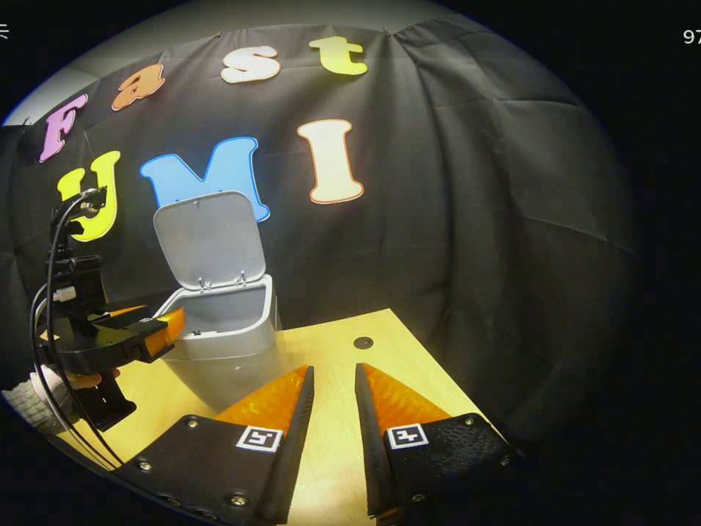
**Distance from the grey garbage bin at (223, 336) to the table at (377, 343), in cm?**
My estimate is 46.6 cm.

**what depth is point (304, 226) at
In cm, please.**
It's roughly 68.2 cm from the lens.

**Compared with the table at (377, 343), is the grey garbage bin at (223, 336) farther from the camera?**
No

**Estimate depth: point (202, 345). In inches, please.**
Its depth is about 9.8 in.

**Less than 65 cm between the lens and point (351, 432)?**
Yes

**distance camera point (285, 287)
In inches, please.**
That's 28.1 in.

